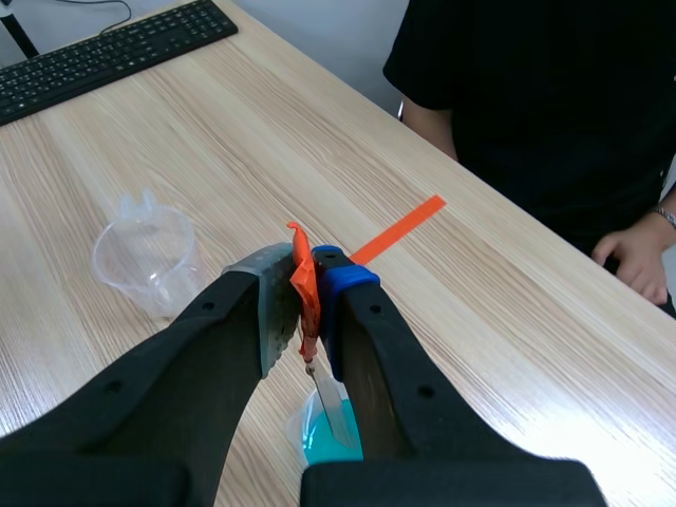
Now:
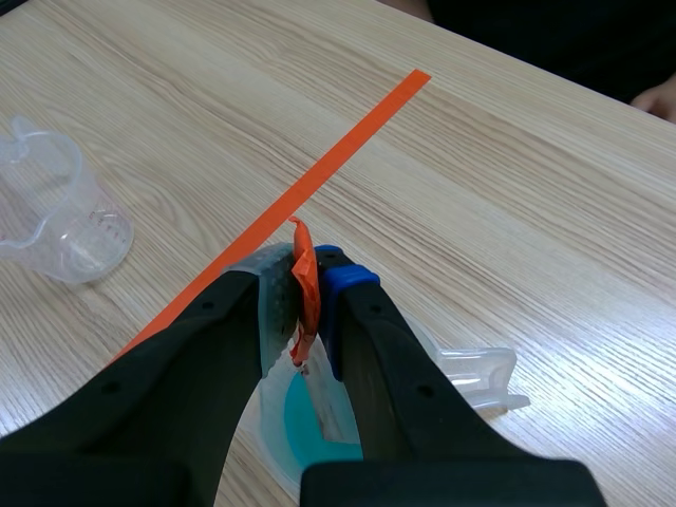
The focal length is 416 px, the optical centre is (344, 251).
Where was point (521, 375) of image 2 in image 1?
hidden
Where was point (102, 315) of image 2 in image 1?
hidden
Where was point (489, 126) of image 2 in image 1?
[482, 251]
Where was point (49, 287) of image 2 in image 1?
[134, 314]
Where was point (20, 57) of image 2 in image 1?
[129, 119]
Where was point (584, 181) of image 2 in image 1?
[544, 307]
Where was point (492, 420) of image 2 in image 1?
hidden
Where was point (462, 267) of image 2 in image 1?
[445, 357]
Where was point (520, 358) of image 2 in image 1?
hidden
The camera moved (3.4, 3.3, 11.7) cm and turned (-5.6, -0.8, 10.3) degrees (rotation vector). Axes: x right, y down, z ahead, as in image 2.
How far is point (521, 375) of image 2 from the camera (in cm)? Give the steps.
In image 1: hidden, so can't triangulate
Estimated depth ≈ 26.6 cm
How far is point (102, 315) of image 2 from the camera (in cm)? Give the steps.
In image 1: hidden, so can't triangulate
Estimated depth ≈ 32.0 cm
